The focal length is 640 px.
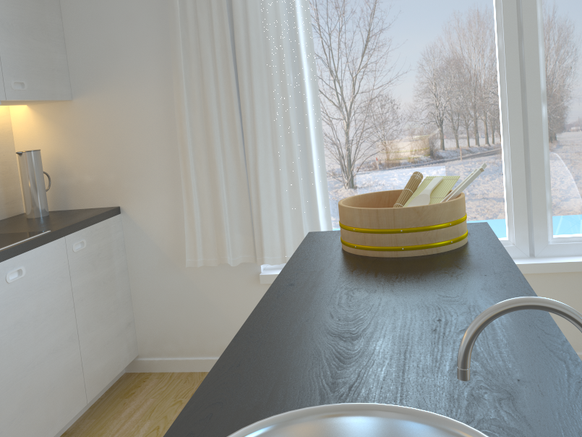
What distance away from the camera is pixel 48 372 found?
273 centimetres

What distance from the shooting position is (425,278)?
156 cm

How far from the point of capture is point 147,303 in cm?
356

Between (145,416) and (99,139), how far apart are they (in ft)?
4.77

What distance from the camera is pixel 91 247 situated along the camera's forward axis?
10.3ft

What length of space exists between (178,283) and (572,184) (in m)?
2.08

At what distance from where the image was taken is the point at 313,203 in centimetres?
320

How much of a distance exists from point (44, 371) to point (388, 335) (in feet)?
6.49

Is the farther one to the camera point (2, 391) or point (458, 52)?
point (458, 52)

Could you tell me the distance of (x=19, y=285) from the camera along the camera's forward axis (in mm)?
2554

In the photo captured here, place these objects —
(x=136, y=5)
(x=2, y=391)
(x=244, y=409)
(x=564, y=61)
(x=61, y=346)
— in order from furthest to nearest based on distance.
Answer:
(x=136, y=5), (x=564, y=61), (x=61, y=346), (x=2, y=391), (x=244, y=409)

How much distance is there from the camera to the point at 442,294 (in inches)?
56.2

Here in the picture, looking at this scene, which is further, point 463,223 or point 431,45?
point 431,45

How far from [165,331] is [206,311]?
27 cm

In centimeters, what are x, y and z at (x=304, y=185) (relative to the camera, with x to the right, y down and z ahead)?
(7, -17, 322)

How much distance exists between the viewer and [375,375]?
1.04 meters

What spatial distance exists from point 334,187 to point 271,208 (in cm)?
37

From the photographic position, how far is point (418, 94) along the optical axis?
3.20 m

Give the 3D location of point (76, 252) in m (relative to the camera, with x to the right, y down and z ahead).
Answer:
(-1.01, 0.16, 3.01)

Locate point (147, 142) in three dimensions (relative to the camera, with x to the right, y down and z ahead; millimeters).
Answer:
(-767, -405, 3389)

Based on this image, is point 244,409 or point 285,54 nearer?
point 244,409

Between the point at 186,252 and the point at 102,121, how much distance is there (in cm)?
85

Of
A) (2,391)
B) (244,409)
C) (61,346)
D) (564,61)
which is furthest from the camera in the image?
(564,61)
